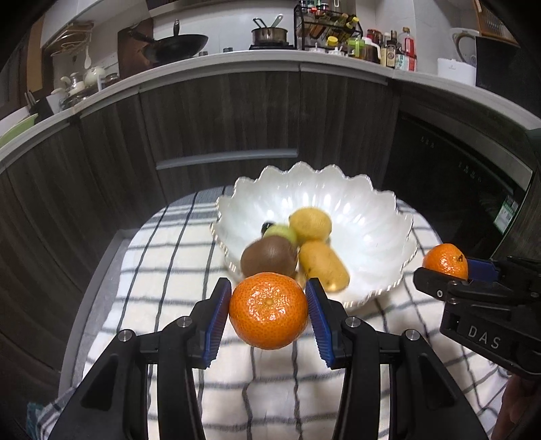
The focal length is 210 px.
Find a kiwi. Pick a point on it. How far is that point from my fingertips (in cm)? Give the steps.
Where the fingertips would meet: pixel (267, 284), depth ≈ 13.1 cm
Kiwi: pixel (273, 253), depth ≈ 20.9 cm
Forward = object depth - fingertip depth = 20.9 - 13.1 = 7.8 cm
Right of the fingertips ≈ 0.5 cm
Down from the fingertips ≈ -1.2 cm
Straight-line distance = sqrt(forward^2 + right^2 + down^2) = sqrt(7.8^2 + 0.5^2 + (-1.2)^2) = 7.9 cm
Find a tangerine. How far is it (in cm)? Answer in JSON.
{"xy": [267, 304], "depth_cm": 10.0}
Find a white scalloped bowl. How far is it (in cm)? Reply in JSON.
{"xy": [372, 242], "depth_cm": 30.2}
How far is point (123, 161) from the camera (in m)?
0.716
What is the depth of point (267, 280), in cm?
11.1
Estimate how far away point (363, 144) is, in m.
0.750
